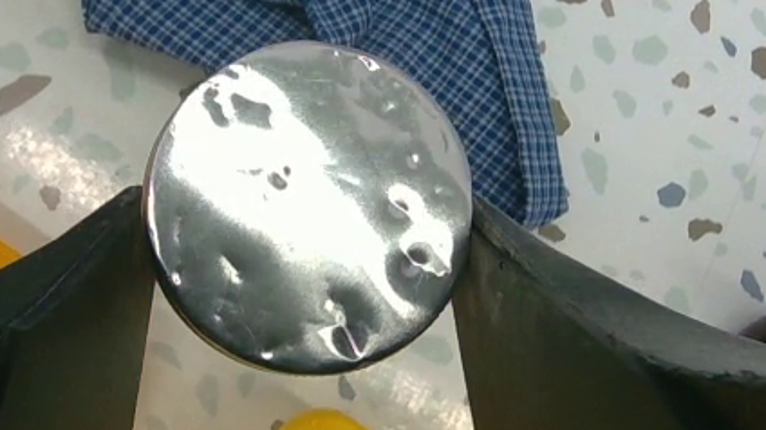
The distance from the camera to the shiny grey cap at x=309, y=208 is five inches.
